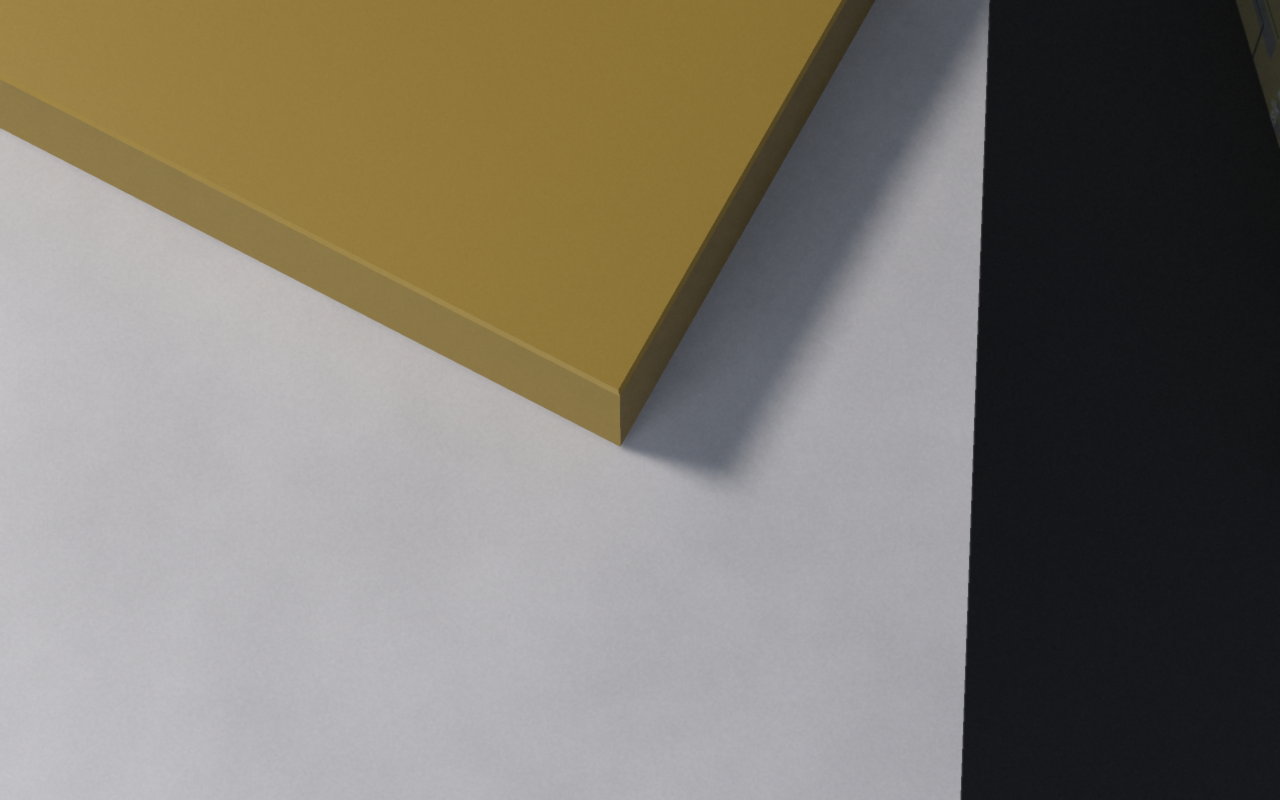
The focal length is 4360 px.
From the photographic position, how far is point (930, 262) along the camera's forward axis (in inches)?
34.96

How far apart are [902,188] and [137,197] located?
15.6 cm

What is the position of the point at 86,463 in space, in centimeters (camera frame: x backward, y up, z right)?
(-87.4, -1.3, -11.1)

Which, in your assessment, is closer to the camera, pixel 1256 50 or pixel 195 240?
pixel 195 240

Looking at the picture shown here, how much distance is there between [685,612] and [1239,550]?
1.470 ft

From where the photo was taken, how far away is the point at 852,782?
2.798 feet

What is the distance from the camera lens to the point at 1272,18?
129.4cm

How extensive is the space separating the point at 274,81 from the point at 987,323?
47.3cm

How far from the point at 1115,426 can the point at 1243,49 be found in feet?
0.42

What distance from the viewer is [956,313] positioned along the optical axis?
0.88m

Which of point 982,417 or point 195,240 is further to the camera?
point 982,417

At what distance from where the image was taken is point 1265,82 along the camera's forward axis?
4.331ft

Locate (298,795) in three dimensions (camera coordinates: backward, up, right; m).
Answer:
(-0.852, -0.077, -0.067)

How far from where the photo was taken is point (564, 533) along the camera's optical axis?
86.9cm

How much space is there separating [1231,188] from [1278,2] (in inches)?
2.52

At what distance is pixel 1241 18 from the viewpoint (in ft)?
4.38

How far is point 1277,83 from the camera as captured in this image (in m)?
1.30

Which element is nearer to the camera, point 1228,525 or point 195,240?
point 195,240

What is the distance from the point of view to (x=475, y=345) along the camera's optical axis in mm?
863

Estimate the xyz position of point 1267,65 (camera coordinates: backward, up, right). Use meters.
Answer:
(-1.313, 0.101, 0.189)

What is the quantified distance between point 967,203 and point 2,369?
19.9cm
